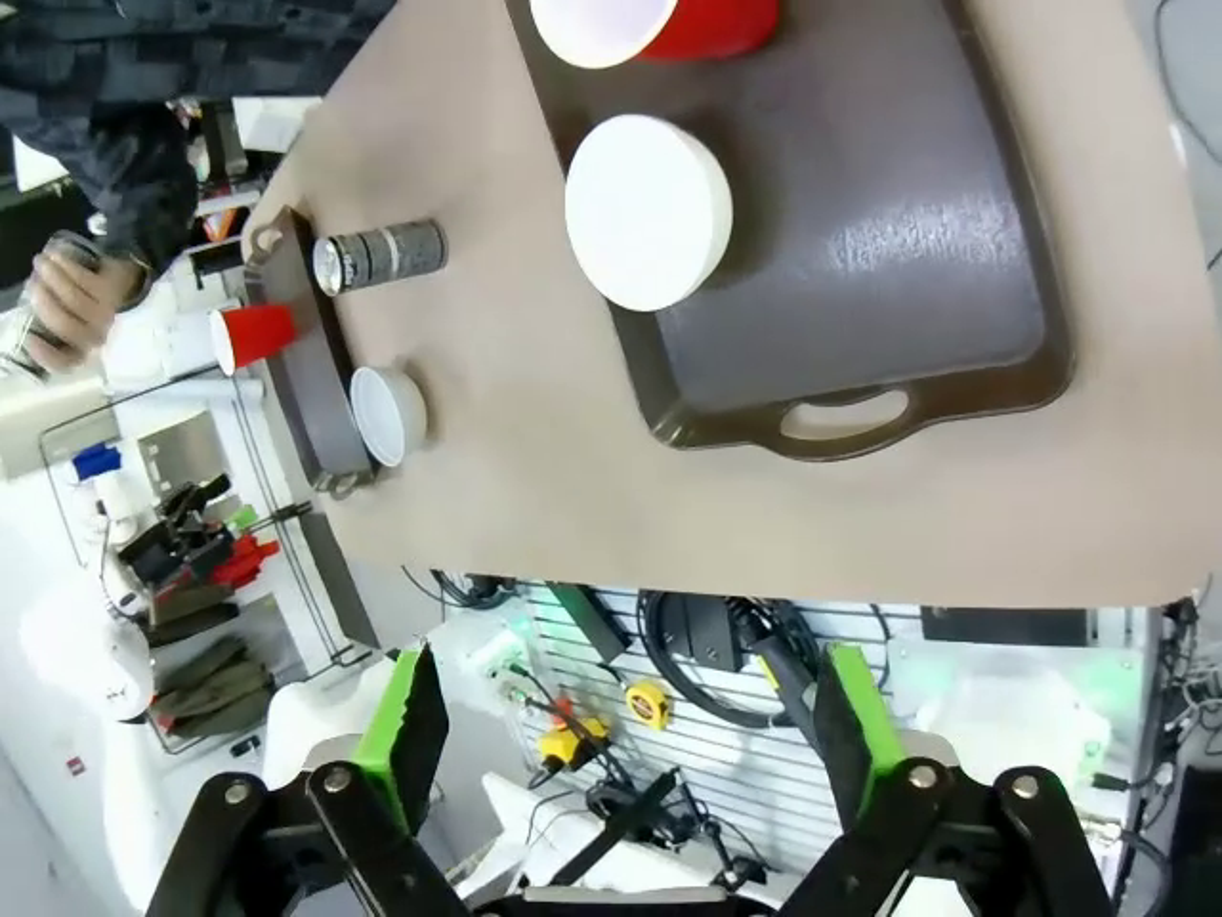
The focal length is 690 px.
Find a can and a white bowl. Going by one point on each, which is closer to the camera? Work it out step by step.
Can: pixel (405, 249), depth ~ 57.4 cm
White bowl: pixel (388, 402), depth ~ 71.9 cm
Comparison: 57.4 < 71.9
Closer: can
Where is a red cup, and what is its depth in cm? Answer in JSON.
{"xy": [252, 333], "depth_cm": 85.6}
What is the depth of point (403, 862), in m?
0.078
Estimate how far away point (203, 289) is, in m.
3.800
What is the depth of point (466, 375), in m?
0.660
